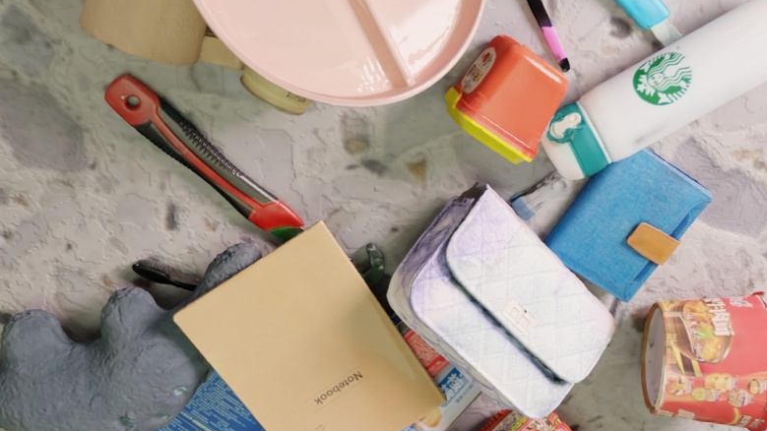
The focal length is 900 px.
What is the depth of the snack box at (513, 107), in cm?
72.9
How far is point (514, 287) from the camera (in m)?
0.761
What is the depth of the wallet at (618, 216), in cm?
83.1
